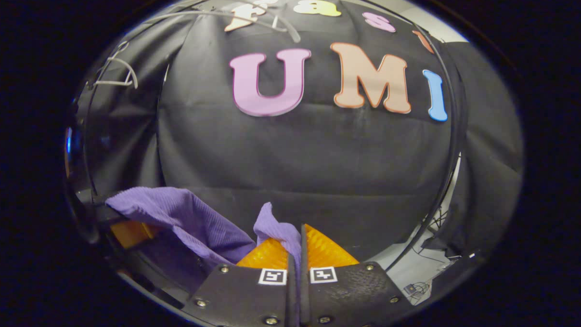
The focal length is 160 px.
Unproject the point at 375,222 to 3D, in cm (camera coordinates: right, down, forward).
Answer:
(37.2, 29.5, 55.7)

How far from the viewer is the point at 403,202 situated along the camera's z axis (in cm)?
53.1

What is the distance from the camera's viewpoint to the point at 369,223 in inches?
21.95

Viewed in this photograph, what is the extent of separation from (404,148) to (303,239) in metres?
0.590

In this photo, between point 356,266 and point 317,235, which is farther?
point 317,235

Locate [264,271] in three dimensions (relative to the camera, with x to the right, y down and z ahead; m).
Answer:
(-0.015, 0.066, 0.062)

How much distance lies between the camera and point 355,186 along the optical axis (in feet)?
1.693

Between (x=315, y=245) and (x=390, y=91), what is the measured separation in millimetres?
611

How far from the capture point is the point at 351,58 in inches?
15.24

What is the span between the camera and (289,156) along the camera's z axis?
505 millimetres

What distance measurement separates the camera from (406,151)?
48.3 centimetres

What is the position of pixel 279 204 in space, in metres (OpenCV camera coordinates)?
(-0.041, 0.170, 0.537)

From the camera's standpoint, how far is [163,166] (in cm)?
46.6

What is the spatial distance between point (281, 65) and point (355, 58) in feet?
0.889

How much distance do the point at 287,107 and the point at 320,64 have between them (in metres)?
0.217

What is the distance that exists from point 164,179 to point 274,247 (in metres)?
0.642

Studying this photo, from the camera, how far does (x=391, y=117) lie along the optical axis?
18.06 inches

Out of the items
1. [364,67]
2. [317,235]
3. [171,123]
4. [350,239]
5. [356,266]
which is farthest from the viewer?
[350,239]

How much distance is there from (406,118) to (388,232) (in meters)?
0.611

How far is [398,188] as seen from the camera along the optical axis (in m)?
0.514

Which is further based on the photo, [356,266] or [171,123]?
[171,123]

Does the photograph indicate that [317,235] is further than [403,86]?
No

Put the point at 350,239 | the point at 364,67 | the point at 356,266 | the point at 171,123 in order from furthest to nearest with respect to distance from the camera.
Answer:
the point at 350,239 > the point at 171,123 > the point at 364,67 > the point at 356,266
